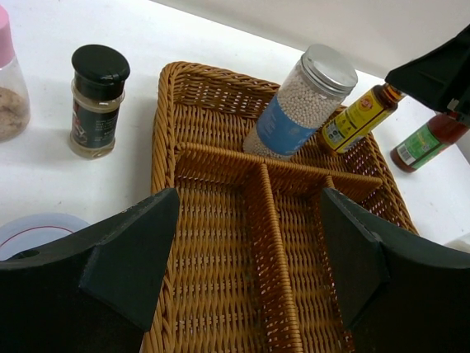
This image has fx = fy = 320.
Does the yellow label lie on the left-hand or right-hand side of the gripper?
A) left
B) right
B)
Determine the axial distance between the fingertips and the yellow label.
A) 0.379 metres
B) 0.093 metres
C) 0.188 metres
C)
